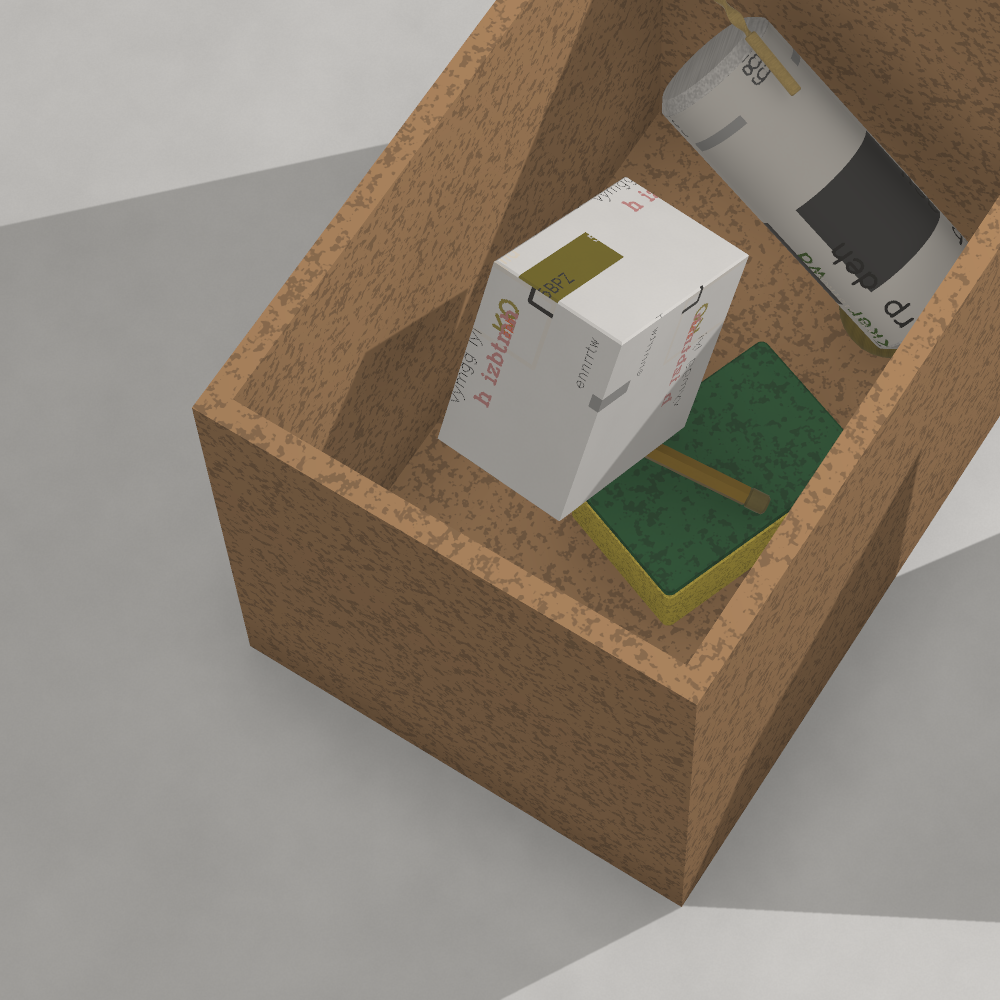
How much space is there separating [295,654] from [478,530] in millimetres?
95

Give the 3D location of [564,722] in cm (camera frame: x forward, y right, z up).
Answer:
(123.8, 2.3, -7.8)

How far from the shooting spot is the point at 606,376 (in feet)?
4.122

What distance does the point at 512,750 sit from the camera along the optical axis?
1.302 m

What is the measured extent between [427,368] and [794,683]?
195mm

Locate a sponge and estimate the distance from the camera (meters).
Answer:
[696, 523], 1.363 meters

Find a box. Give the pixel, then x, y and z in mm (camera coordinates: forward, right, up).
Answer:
(590, 346), at (1255, 32, 55)

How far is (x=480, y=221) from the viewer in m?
1.336

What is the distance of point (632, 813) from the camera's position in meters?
1.281

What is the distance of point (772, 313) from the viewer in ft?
4.728

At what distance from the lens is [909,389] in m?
1.193

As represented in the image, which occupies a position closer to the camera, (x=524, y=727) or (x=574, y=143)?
(x=524, y=727)

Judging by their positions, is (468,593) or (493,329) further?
(493,329)

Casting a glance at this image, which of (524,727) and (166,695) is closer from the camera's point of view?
(524,727)

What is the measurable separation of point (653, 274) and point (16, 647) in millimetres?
305

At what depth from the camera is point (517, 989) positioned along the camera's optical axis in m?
1.332

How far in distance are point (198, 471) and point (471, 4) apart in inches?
9.61

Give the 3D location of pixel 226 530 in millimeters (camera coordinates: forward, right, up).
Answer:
(1282, -100, -11)

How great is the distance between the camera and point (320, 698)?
4.532ft
